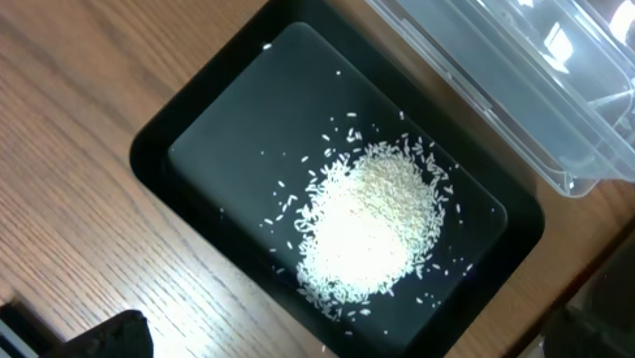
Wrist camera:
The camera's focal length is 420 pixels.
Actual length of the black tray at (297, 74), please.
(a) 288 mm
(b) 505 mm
(a)
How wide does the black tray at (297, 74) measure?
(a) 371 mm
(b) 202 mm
(b)
